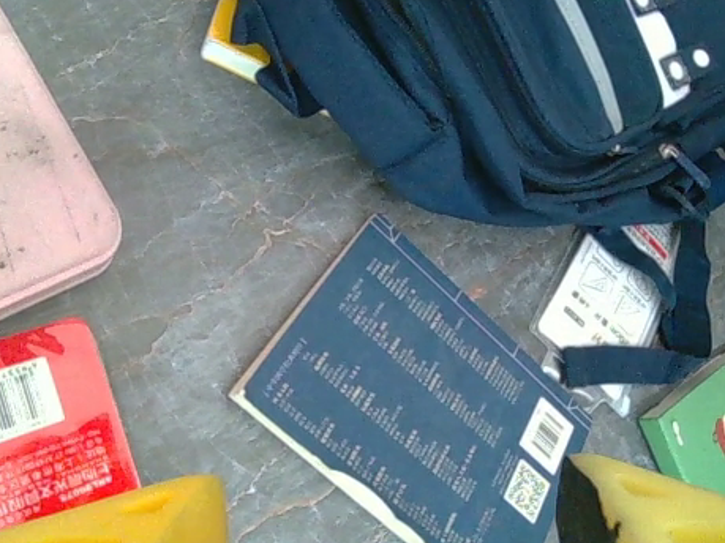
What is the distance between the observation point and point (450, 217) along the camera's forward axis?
0.38 metres

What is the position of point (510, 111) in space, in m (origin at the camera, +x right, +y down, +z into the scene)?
(0.080, -0.086, 0.328)

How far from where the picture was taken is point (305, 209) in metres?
0.33

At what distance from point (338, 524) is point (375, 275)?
0.407ft

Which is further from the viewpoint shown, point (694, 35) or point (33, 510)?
point (694, 35)

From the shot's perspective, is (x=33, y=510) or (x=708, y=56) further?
(x=708, y=56)

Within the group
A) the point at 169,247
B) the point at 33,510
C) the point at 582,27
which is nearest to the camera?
the point at 33,510

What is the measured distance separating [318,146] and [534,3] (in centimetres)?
14.2

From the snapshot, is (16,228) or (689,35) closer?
(16,228)

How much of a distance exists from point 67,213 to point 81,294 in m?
0.04

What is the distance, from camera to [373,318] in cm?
32.2

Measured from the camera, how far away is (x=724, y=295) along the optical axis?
0.48 metres

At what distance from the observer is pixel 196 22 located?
0.33 metres

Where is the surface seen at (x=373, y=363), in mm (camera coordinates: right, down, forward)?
(6, 46, 315)

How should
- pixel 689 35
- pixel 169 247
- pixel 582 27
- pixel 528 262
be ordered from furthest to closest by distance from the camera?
pixel 689 35, pixel 528 262, pixel 582 27, pixel 169 247

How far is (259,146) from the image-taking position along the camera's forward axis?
328mm

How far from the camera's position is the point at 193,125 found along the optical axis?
314mm

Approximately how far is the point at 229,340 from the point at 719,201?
35.8 centimetres

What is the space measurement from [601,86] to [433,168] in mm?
116

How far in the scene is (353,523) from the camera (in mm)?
301

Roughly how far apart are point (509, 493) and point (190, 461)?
6.64 inches

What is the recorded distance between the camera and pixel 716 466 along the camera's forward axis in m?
0.40

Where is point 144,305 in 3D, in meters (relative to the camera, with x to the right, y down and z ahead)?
(-0.098, 0.015, 0.283)
